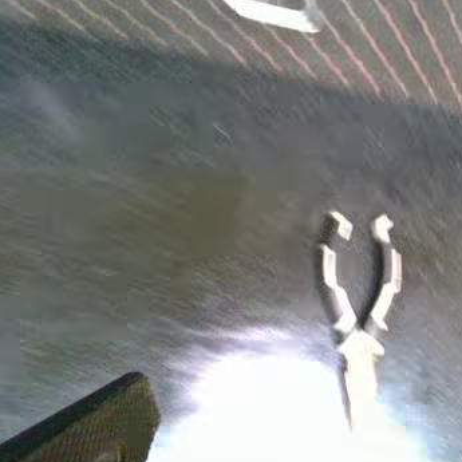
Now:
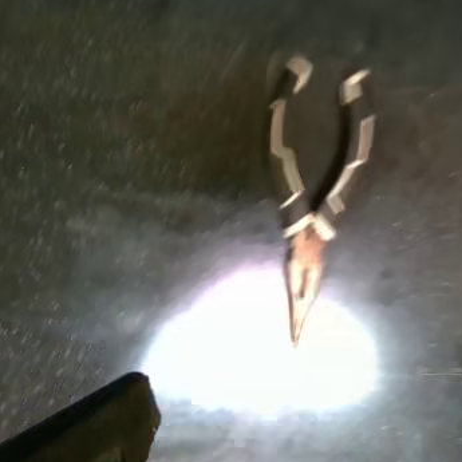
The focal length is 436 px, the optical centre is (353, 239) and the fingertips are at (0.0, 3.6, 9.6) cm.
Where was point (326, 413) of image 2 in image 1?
out of view
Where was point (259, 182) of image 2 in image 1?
[315, 311]
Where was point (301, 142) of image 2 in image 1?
[346, 273]
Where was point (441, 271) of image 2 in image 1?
out of view
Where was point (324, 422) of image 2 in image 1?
out of view
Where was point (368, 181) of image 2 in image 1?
[402, 298]
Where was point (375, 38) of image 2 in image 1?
[389, 188]
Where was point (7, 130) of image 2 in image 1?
[119, 292]
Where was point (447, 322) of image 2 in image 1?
out of view
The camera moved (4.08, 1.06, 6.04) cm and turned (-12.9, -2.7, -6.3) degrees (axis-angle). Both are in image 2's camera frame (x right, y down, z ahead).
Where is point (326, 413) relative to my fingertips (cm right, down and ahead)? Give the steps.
In image 1: out of view, so can't triangulate
Depth ≈ 28.0 cm
Right of the camera = (x − centre x) × depth / focal length = (326 − 353) × 28.0 / 436 = -1.7 cm
Down from the camera = (y − centre y) × depth / focal length = (413 − 239) × 28.0 / 436 = 11.2 cm
Offset = (right, down, depth) − fingertips = (-1.7, 11.2, 28.0) − (0.0, 3.6, 9.6) = (-1.7, 7.6, 18.4) cm
Between the fingers? no
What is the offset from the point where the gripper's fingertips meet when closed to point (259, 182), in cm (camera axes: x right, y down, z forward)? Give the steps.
In image 1: (315, 311)
Lens distortion: small
With the camera's turn undone = (315, 311) rotated by (12.9, 2.7, 6.3) degrees = (334, 209)
Shift in x = 334 − 259 = 75 px
Pixels from centre = 334 − 353 = -19 px
Depth = (focal length × move right − pixels from centre × move ahead) / shift = (436 × 4.08 − (-19) × 6.04) / 75 = (1778.88 − (-114.76)) / 75 = 1893.64 / 75 = 25.2 cm
Right of the camera = (x − centre x) × depth / focal length = (259 − 353) × 25.2 / 436 = -5.4 cm
Down from the camera = (y − centre y) × depth / focal length = (182 − 239) × 25.2 / 436 = -3.3 cm
Offset = (right, down, depth) − fingertips = (-5.4, -3.3, 25.2) − (0.0, 3.6, 9.6) = (-5.4, -6.9, 15.6) cm
Between the fingers? no
